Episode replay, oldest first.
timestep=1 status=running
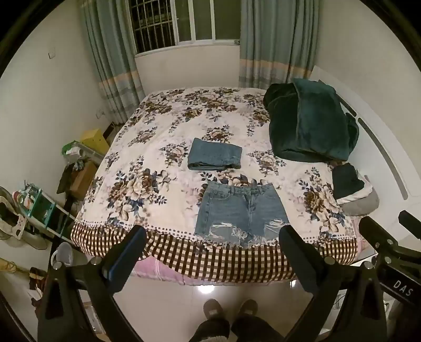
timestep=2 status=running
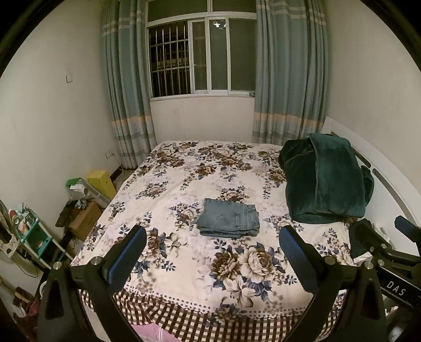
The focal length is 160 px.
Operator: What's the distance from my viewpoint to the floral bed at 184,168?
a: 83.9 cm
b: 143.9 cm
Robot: b
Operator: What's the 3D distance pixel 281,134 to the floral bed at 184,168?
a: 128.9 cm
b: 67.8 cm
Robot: a
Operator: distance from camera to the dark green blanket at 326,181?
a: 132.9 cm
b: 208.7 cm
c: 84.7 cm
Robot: c
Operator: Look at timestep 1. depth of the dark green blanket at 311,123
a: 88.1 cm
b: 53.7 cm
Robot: a
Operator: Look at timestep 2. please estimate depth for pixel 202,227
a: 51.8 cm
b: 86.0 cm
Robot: b
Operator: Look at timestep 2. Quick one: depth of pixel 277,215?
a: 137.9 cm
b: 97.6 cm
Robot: b
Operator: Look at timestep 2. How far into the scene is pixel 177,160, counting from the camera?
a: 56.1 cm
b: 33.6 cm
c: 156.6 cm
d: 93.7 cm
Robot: c
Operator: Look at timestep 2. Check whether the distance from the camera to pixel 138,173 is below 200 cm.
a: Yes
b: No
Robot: a
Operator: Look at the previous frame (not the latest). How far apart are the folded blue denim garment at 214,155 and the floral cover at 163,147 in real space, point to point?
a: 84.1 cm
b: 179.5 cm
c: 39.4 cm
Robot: c
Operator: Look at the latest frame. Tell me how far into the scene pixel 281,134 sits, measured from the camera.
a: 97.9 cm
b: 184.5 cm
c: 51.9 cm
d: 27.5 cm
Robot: b
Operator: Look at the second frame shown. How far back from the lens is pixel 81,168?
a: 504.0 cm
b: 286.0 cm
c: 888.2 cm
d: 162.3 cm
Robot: d
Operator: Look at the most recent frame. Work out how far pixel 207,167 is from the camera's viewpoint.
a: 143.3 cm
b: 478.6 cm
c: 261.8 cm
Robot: a
